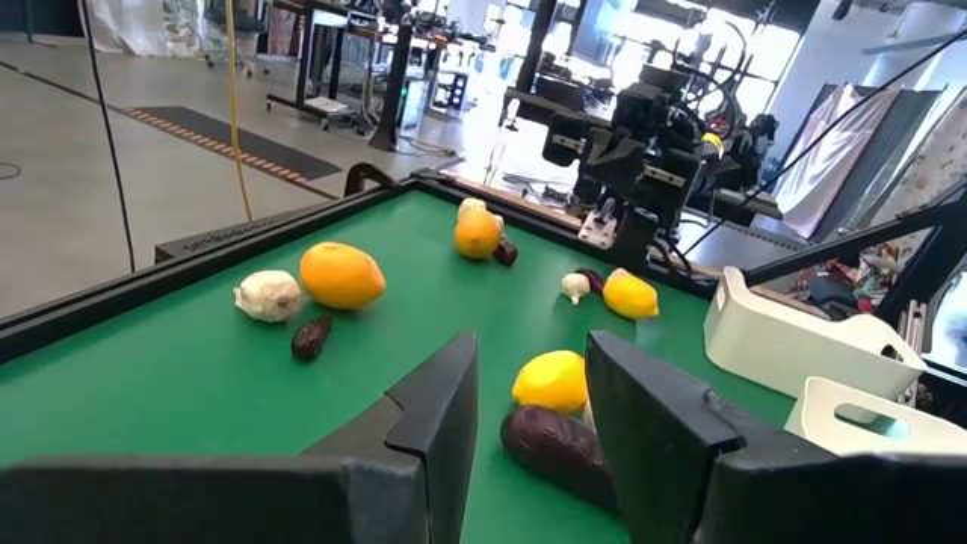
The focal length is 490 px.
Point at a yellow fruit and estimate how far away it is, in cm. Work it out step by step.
Location: (343, 281)
Endpoints: (301, 275), (383, 275)
Size in the image = 383 - 301 = 82 px
Physical size: about 7.0 cm
Distance from the camera = focal length * physical size / size in the image = 490 * 7.0 / 82 = 41.8 cm
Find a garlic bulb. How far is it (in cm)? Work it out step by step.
Location: (266, 293)
Endpoints: (236, 296), (301, 296)
Size in the image = 301 - 236 = 65 px
Physical size: about 4.9 cm
Distance from the camera = focal length * physical size / size in the image = 490 * 4.9 / 65 = 36.9 cm
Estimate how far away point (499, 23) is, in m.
4.387
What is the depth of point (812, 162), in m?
5.066
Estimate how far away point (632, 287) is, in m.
0.582
